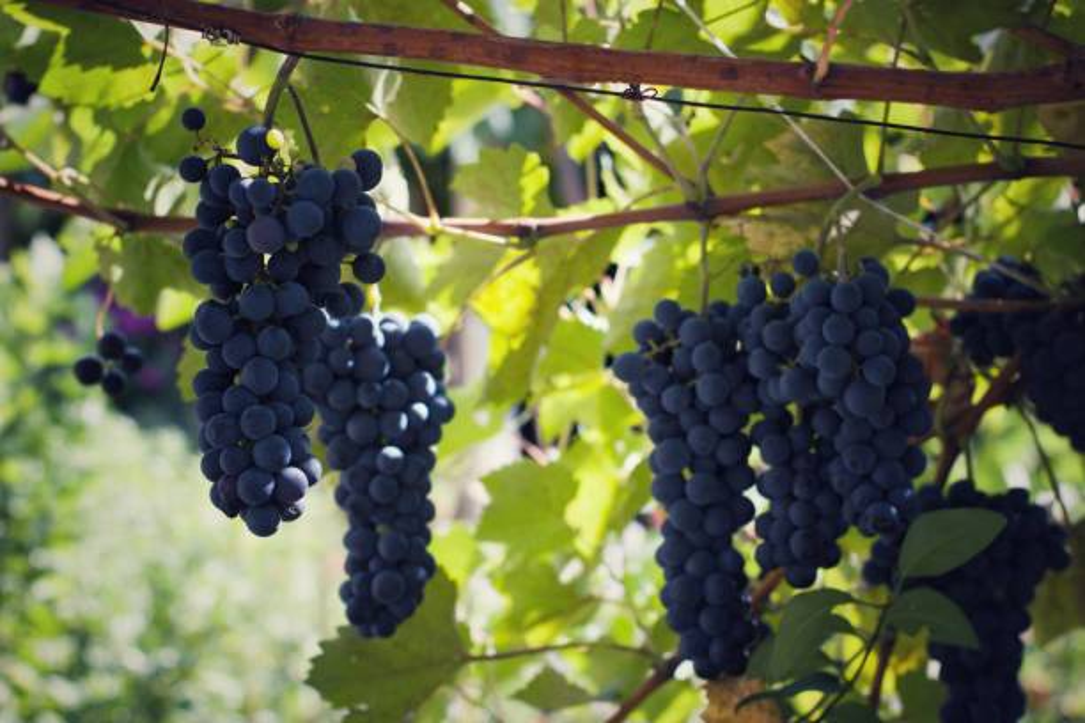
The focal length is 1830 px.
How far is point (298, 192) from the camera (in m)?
0.805
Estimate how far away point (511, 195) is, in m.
1.111
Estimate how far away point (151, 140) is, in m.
1.099
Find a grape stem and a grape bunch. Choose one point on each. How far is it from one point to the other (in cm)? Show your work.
Grape stem: at (1046, 468), depth ≈ 109.1 cm
Grape bunch: at (268, 307), depth ≈ 79.9 cm
Difference in the image plane ≈ 42.9 cm
Depth difference = 109.1 - 79.9 = 29.2 cm
Straight-line distance = sqrt(difference in the image plane^2 + depth difference^2) = sqrt(42.9^2 + 29.2^2) = 51.9 cm
